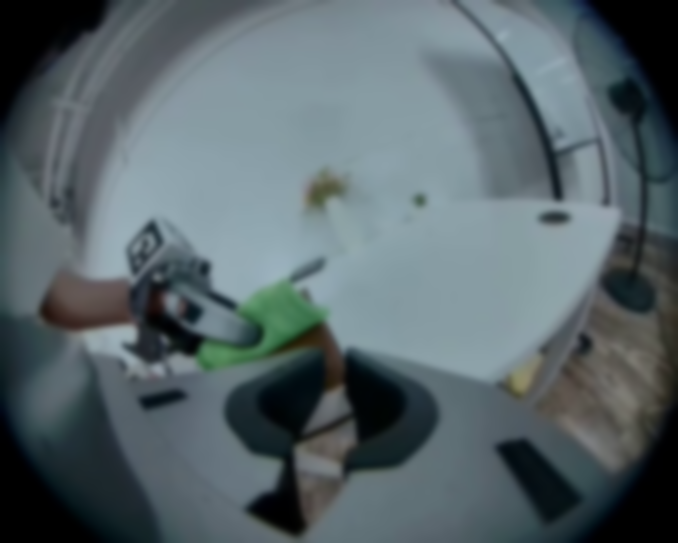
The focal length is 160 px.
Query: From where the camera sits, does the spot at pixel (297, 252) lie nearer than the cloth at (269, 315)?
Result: No.
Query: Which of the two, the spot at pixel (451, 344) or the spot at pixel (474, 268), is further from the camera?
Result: spot at pixel (474, 268)
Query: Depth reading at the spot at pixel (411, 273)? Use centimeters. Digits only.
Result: 26
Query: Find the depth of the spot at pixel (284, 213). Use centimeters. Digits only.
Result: 62
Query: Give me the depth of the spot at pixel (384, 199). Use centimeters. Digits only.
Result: 59
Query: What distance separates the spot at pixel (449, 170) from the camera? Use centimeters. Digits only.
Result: 54
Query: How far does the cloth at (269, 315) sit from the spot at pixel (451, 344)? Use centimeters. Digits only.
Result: 17
